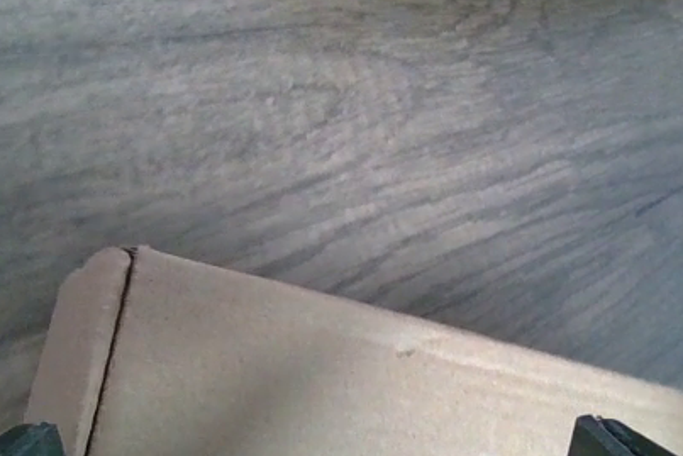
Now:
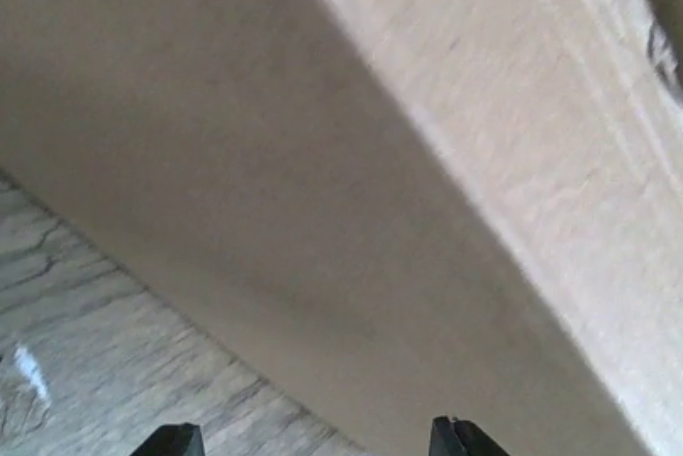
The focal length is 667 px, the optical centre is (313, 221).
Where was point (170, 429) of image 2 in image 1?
on the gripper
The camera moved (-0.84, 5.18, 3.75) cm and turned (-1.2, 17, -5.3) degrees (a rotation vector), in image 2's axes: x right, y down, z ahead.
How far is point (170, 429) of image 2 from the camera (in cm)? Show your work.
Match in image 1: it moves with the camera, so can't triangulate
Depth by eye ≈ 8.7 cm
